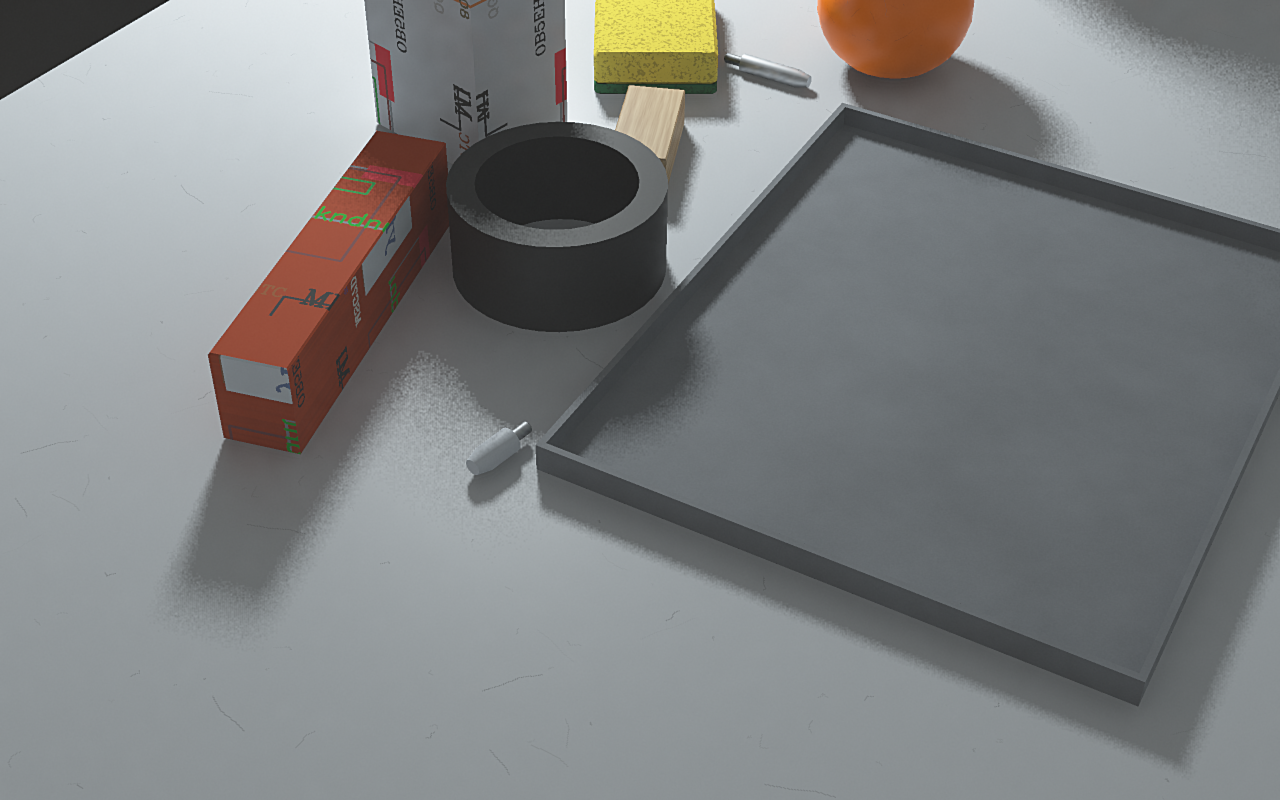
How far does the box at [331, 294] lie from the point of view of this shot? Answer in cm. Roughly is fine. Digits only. 78
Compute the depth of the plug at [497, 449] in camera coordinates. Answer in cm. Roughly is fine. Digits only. 76
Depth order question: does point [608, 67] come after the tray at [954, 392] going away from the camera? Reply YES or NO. YES
